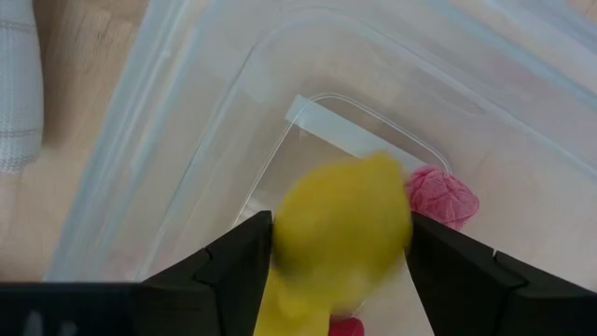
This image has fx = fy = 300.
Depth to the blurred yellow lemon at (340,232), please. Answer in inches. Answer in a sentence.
The blurred yellow lemon at (340,232) sits 3.7 in from the camera.
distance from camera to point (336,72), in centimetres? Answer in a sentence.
From the viewpoint of this photo, point (336,72) is 12.0 cm away.
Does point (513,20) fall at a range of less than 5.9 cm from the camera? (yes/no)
no
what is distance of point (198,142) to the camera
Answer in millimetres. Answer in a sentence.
Point (198,142) sits 129 mm from the camera.
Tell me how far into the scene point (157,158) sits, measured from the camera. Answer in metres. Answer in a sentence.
The distance between the lens and point (157,158) is 0.131 m.
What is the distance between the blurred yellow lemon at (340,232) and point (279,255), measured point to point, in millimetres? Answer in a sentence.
Going straight from the blurred yellow lemon at (340,232) to point (279,255) covers 22 mm.
